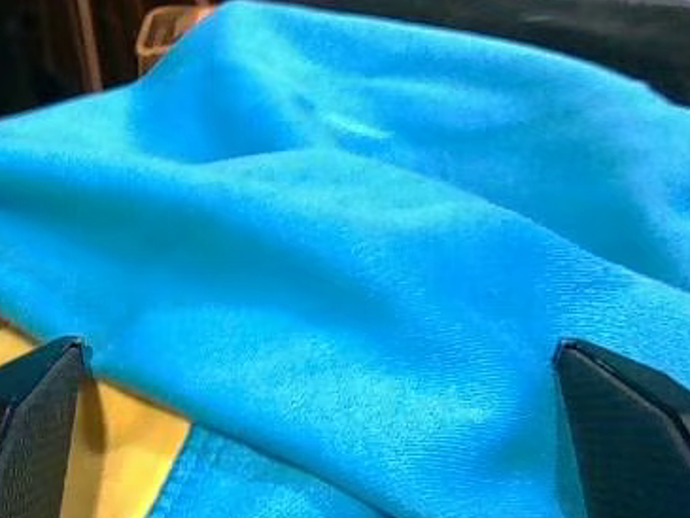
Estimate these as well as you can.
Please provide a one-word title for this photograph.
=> Fabric
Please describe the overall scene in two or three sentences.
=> A bright blue, soft-looking cloth lies in loose folds across most of the view, with a yellow area visible at the lower left. Two dark gripper fingers appear at the lower left and lower right edges. The background is mostly dark, with part of a tan or orange-brown object visible at the upper left.
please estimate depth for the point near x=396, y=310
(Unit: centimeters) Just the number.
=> 11.2
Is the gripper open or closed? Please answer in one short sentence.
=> The gripper is open.
